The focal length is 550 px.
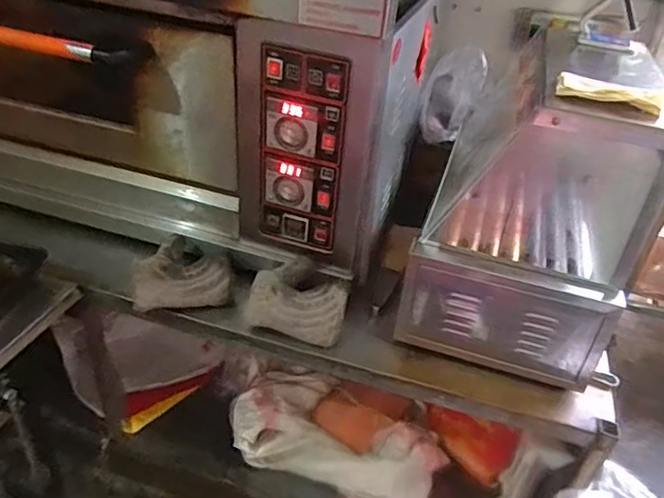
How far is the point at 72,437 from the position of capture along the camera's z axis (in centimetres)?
139.8

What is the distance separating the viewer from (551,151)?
49.91 inches

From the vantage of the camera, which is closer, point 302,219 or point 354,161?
point 354,161

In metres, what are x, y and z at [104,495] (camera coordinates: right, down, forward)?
(-0.562, 0.608, 1.385)

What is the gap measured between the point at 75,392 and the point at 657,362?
1891mm

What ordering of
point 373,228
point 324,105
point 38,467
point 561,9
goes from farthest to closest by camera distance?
point 561,9, point 38,467, point 373,228, point 324,105

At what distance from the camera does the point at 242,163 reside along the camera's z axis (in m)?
1.031

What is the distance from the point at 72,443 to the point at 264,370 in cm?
49.8

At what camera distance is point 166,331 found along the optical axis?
1.552 m

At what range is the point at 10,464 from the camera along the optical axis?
1.213m

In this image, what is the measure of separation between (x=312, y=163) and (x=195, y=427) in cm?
89.2

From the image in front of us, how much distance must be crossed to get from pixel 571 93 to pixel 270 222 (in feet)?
1.861

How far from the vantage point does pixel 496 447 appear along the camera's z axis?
131.7cm

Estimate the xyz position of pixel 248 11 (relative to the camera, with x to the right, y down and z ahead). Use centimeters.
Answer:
(-12.7, -35.8, 81.5)

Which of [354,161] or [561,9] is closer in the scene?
[354,161]

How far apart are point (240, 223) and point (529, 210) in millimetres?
577

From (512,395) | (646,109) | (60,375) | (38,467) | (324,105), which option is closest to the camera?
(646,109)

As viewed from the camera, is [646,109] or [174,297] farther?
[174,297]

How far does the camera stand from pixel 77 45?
0.878m

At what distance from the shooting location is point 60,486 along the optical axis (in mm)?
1366

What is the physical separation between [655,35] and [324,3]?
41.56 inches

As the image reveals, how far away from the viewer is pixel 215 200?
1113 millimetres

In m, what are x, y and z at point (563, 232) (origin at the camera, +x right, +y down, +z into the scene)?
(0.442, -0.032, 1.029)
